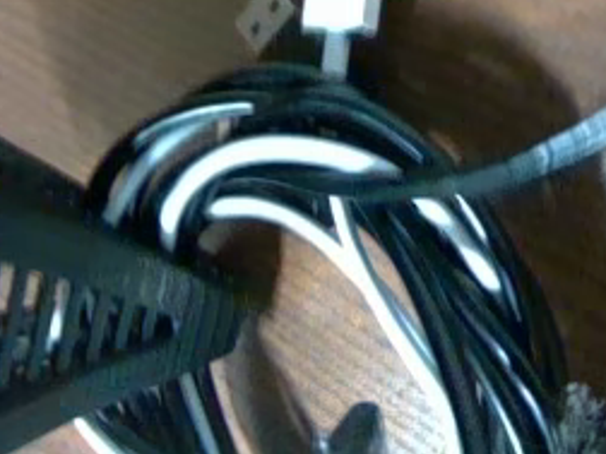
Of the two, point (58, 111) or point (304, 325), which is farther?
point (58, 111)

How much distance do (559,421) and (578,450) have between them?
32 mm

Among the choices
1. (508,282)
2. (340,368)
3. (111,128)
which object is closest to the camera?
(508,282)

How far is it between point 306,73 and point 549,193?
46 mm

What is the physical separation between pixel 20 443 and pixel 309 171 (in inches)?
2.70

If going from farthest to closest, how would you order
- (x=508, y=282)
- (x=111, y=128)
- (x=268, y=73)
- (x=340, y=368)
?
(x=111, y=128) → (x=340, y=368) → (x=268, y=73) → (x=508, y=282)

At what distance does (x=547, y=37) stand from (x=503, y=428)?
63 mm

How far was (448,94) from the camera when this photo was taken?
13.7cm

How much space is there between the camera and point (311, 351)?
167mm

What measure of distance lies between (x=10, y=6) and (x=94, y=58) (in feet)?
0.140

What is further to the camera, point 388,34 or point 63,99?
point 63,99

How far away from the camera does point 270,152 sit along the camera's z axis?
131 mm

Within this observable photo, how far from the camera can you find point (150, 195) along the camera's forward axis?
15.4 cm

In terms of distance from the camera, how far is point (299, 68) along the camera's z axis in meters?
0.138

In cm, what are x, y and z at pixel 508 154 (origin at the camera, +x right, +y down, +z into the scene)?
(3.5, -1.2, 12.9)

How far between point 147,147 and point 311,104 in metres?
0.035

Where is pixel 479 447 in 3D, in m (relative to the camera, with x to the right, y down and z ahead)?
(0.026, 0.033, 0.113)

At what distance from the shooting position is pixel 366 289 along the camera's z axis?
0.129 metres

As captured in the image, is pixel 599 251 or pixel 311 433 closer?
pixel 599 251

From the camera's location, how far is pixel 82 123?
217mm

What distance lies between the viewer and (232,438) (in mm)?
175

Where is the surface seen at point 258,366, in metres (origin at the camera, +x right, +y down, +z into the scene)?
(-0.009, 0.031, 0.179)

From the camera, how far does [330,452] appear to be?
84mm
